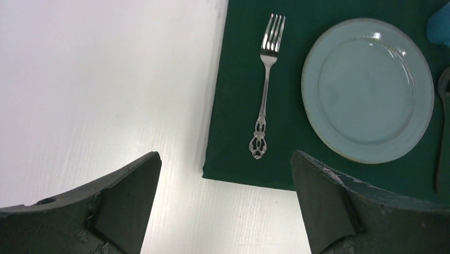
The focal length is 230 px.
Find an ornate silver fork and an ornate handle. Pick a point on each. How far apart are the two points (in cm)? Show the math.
Ornate silver fork: pixel (272, 38), depth ≈ 32.9 cm
Ornate handle: pixel (257, 145), depth ≈ 32.4 cm
Gap in the image plane ≈ 15.6 cm
Depth gap = 32.9 − 32.4 = 0.5 cm
Straight-line distance = √(gap in the image plane² + depth gap²) = √(15.6² + 0.5²) = 15.6 cm
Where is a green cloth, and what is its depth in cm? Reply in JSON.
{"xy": [402, 175], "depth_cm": 35.7}
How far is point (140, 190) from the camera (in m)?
0.114
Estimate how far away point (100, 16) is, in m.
0.307
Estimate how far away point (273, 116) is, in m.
0.331
